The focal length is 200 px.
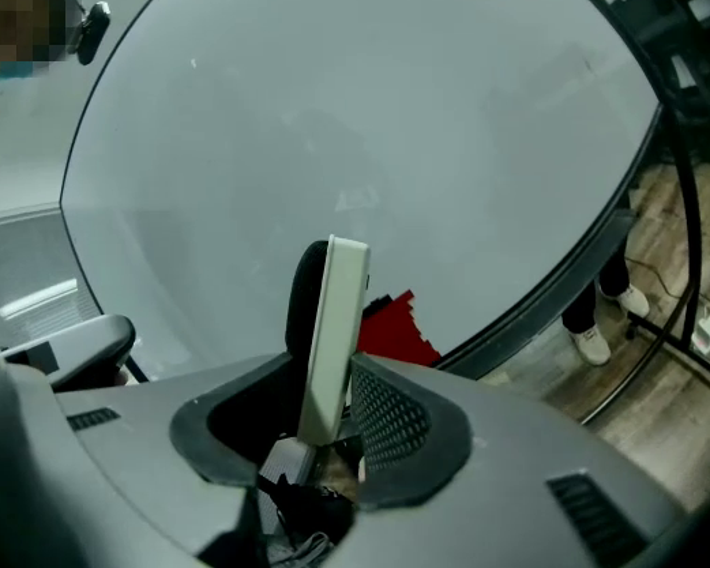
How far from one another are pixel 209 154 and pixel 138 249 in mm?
204

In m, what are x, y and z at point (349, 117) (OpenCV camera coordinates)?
(0.000, -0.147, 0.149)

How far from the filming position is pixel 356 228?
0.183m

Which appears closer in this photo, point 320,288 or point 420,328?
point 320,288

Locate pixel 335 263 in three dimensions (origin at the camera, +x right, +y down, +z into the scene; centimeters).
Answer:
(-1.0, -1.0, 10.3)

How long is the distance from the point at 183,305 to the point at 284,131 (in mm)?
264

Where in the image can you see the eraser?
(333,331)

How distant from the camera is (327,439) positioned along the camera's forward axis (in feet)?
0.358

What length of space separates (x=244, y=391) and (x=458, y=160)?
21.9cm

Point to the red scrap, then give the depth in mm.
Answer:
(398,331), 212 mm

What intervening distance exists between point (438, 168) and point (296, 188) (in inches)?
5.12

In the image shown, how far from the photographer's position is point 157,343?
0.275 metres

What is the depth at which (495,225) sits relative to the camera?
0.562 ft

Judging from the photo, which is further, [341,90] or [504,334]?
[504,334]

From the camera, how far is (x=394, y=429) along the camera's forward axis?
79 millimetres

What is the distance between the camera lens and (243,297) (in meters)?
0.215

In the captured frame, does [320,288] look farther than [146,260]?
No

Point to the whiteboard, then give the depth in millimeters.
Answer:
(365,119), 149 millimeters

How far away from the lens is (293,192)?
6.88 inches

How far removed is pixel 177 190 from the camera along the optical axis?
0.177 meters
